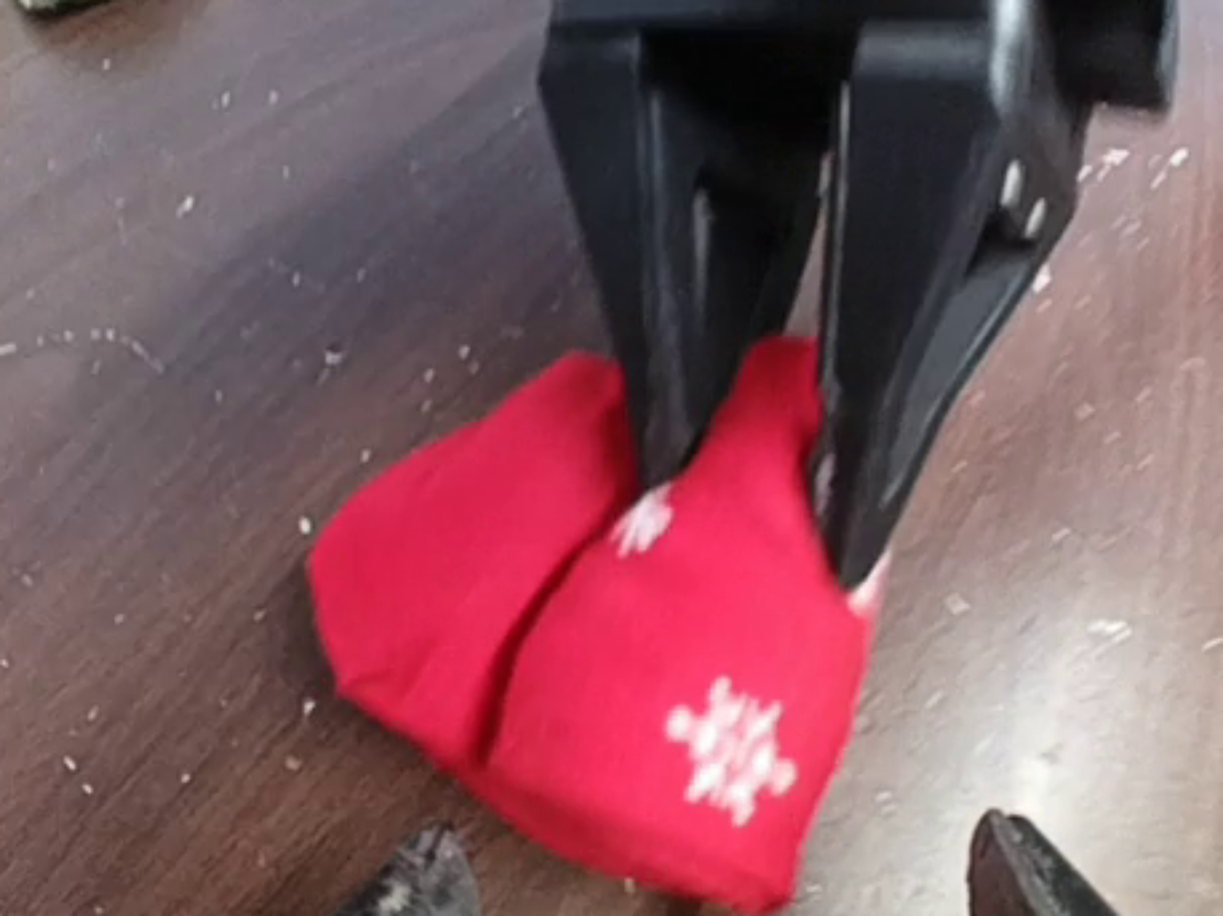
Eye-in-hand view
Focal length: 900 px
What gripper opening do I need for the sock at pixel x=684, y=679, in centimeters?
4.3
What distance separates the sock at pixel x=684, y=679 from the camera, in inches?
4.2
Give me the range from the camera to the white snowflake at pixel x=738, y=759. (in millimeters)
103
